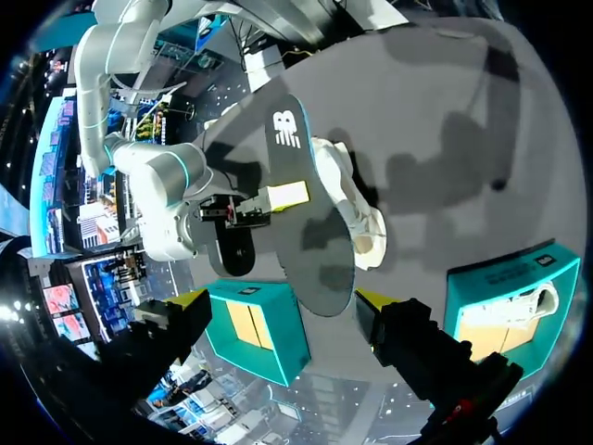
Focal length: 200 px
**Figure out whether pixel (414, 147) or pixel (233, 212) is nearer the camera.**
Pixel (233, 212).

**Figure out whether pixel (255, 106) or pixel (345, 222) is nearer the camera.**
Pixel (345, 222).

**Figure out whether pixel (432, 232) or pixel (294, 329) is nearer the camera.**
Pixel (432, 232).

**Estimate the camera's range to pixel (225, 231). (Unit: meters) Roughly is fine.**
0.24 m.

